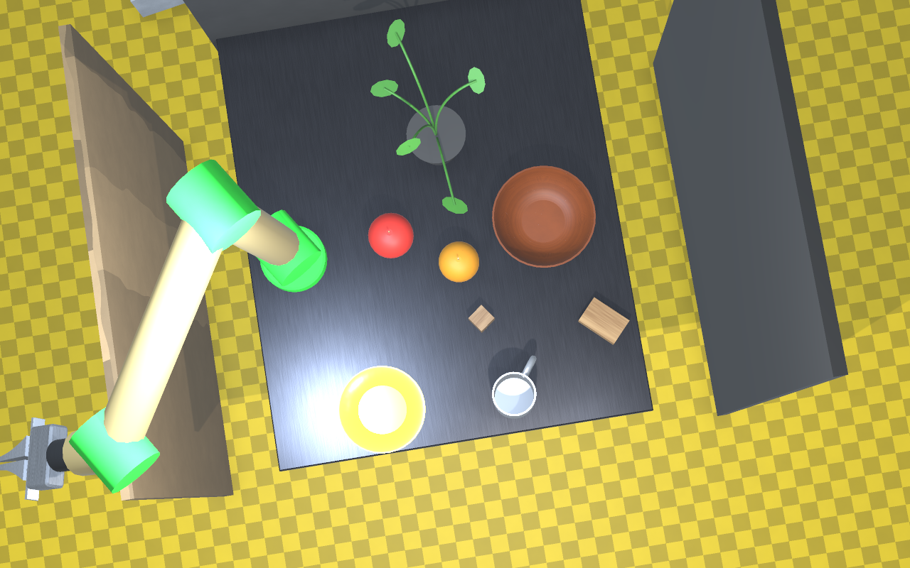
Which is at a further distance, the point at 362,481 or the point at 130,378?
the point at 362,481

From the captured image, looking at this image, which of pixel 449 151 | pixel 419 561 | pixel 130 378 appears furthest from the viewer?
pixel 419 561

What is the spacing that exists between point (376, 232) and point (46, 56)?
4.075ft

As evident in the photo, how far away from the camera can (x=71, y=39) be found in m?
2.565

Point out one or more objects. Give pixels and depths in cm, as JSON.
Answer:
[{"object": "plate", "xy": [382, 409], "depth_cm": 261.1}, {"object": "mug", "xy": [515, 392], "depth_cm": 260.6}]

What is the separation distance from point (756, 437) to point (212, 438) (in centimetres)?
111.5

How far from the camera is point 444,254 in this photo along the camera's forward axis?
259.0 centimetres

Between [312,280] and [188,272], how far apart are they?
0.591m

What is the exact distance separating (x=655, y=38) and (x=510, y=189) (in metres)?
0.960

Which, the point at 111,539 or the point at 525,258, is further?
the point at 111,539

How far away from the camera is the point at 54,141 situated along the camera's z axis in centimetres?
345.6

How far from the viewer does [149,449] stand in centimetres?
211.7

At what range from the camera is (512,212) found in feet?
8.648

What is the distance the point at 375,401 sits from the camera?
261.3 centimetres

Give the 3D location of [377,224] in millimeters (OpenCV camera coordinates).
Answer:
(-125, -97, 2591)

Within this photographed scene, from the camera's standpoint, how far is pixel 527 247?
8.626ft

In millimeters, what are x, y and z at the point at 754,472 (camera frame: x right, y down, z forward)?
(619, 390, 3315)

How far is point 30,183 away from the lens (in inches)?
135.70
